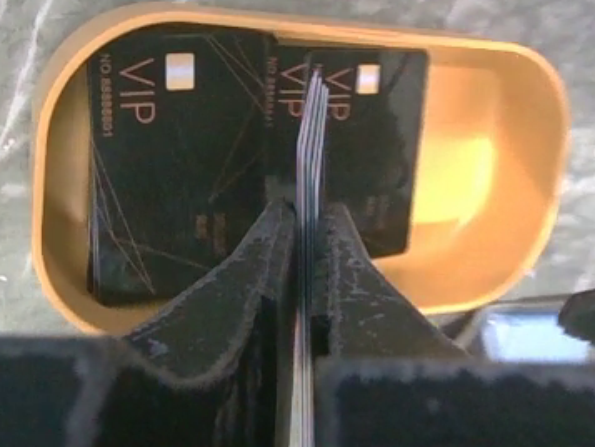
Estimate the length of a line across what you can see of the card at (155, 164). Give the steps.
Actual span ≈ 5.4 cm
Edges: (92, 164), (264, 164)
Span in the image = 264 − 92 = 172 px
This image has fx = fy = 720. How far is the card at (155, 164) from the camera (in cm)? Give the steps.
Depth = focal length × actual span ÷ span in the image = 720 × 5.4 ÷ 172 = 22.6 cm
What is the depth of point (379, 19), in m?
0.276
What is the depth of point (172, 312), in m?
0.087
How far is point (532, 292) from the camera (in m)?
0.353
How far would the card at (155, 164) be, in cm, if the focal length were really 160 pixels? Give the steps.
Depth = focal length × actual span ÷ span in the image = 160 × 5.4 ÷ 172 = 5.0 cm
